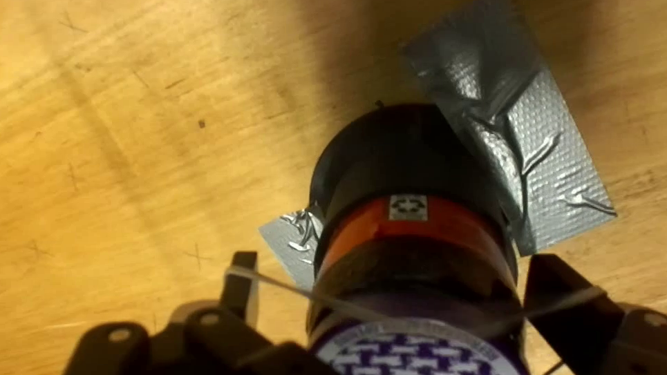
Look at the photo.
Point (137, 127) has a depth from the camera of 271 millimetres.
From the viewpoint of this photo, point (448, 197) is 196 millimetres away.
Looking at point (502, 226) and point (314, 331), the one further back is point (502, 226).
